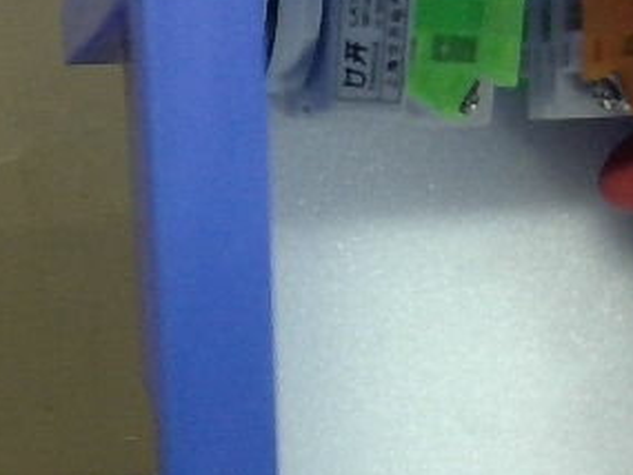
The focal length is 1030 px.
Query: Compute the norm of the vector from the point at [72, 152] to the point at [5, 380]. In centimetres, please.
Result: 8.6 centimetres
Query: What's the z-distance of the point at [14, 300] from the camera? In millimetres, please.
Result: 351 millimetres
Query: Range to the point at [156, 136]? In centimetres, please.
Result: 9.2 centimetres
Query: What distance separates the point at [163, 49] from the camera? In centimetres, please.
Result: 9.1 centimetres
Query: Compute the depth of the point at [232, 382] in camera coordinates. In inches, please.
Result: 3.8 inches
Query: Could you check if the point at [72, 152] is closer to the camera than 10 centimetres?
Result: no
